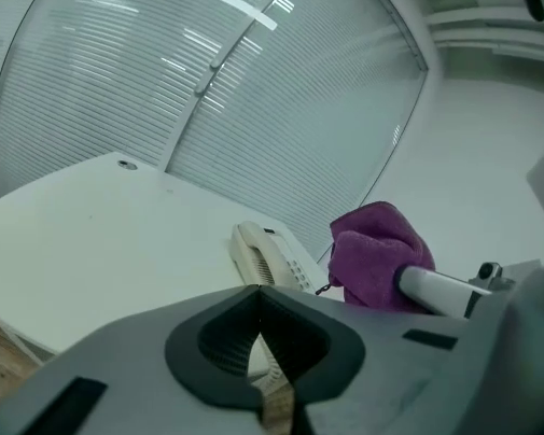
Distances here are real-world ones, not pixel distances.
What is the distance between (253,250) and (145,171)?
0.471 metres

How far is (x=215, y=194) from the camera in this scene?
659mm

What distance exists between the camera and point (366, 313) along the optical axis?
6.9 centimetres

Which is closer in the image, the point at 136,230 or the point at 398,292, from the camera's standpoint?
the point at 398,292

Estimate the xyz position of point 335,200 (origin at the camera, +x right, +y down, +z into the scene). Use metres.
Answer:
(0.385, -0.098, 0.951)

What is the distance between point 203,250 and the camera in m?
0.321

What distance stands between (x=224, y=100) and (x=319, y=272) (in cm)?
73.6

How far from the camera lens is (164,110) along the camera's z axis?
436 mm

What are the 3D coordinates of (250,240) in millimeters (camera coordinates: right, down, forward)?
(-40, 44, 301)

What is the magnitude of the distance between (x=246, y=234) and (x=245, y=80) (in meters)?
0.583

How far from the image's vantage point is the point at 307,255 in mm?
666

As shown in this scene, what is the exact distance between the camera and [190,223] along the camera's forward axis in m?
0.374

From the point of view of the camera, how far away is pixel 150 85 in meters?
0.372

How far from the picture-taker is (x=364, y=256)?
13.0 cm

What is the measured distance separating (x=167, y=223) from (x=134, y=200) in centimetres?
10.2

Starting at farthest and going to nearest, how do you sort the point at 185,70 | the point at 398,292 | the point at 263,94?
the point at 263,94 > the point at 185,70 > the point at 398,292

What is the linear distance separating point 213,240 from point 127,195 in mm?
237

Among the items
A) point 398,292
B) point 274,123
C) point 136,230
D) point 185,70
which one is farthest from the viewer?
point 274,123

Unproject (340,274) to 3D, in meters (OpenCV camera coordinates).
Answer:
(0.062, 0.052, 0.140)

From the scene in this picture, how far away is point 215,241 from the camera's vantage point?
0.376m

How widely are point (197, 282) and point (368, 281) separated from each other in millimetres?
239

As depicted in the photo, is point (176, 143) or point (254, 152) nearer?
point (176, 143)

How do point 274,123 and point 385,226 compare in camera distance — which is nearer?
point 385,226
